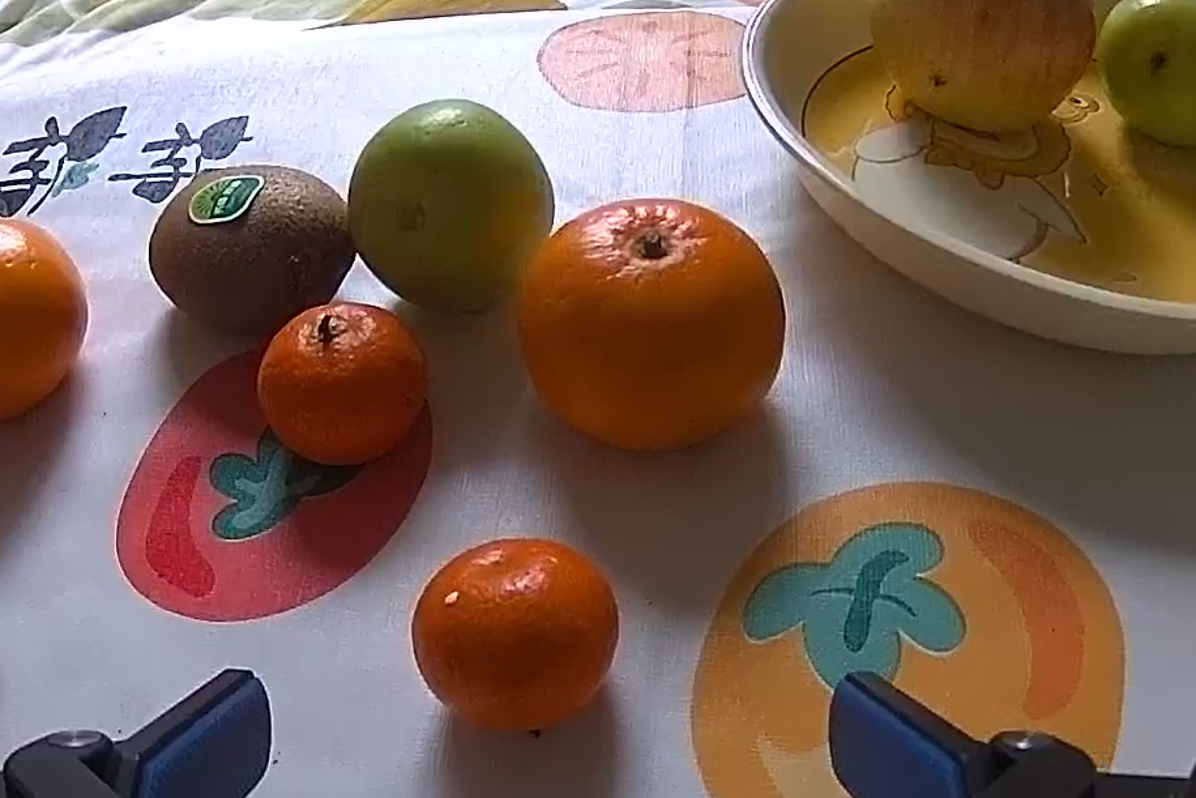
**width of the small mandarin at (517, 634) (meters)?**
0.037 m

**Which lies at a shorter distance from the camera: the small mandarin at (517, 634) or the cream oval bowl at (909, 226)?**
the small mandarin

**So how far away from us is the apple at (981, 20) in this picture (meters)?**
0.236 m

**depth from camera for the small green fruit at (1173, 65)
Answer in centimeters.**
24.2 cm

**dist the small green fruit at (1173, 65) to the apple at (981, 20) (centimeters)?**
7.5 cm

